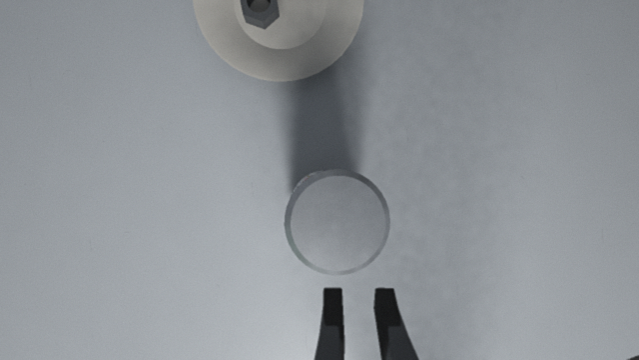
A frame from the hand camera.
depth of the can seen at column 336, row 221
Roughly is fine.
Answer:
around 21 cm
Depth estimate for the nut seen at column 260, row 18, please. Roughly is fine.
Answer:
around 30 cm
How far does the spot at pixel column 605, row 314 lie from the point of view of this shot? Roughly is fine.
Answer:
around 34 cm
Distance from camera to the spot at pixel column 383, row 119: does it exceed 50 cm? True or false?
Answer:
false
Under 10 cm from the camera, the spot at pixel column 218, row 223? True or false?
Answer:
false
